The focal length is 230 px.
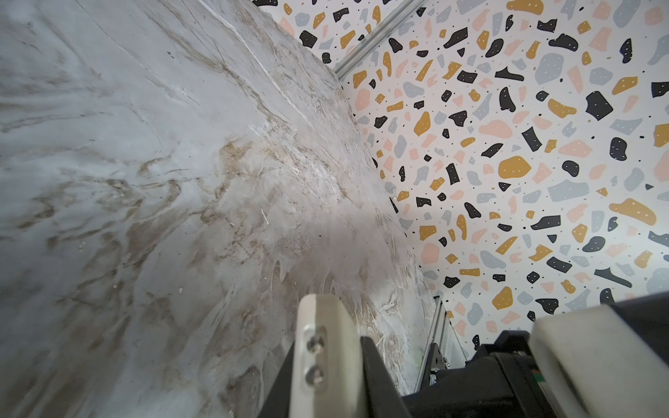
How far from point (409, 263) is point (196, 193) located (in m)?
0.524

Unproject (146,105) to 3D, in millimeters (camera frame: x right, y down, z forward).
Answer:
(-156, -91, 200)

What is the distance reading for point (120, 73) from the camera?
0.192m

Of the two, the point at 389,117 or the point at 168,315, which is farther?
the point at 389,117

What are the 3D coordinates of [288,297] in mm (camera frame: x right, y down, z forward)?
(-44, 76, 244)

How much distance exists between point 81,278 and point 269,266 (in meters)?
0.133

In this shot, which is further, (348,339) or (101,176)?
(101,176)

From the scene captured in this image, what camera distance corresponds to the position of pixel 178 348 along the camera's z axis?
154 millimetres

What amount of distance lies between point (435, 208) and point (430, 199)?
28 mm

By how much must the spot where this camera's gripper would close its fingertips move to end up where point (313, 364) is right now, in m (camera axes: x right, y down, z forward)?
(-0.004, -0.014, -0.030)

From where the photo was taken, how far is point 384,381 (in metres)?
0.067

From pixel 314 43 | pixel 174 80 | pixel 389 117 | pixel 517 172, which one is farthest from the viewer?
pixel 389 117

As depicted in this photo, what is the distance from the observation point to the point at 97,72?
0.586 feet

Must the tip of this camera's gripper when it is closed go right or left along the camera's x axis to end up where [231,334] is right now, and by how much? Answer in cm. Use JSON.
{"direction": "left", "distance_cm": 7.7}

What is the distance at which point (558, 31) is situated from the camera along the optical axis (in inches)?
20.84

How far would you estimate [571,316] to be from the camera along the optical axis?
74 millimetres

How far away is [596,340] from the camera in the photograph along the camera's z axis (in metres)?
0.067

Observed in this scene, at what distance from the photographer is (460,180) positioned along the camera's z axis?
651 millimetres

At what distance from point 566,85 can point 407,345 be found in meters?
0.649

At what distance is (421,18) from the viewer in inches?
25.38

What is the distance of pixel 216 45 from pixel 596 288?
0.890 meters

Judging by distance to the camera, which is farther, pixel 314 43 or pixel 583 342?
pixel 314 43

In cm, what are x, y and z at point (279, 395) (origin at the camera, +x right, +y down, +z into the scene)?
(-1.4, 4.5, 6.5)

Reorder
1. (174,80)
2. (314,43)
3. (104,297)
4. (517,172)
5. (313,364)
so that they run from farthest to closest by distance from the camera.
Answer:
(314,43), (517,172), (174,80), (104,297), (313,364)

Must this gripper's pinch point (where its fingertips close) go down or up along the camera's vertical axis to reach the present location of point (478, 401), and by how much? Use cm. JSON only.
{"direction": "down", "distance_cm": 3.6}

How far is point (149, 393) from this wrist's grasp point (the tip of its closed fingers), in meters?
0.120

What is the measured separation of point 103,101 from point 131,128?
22mm
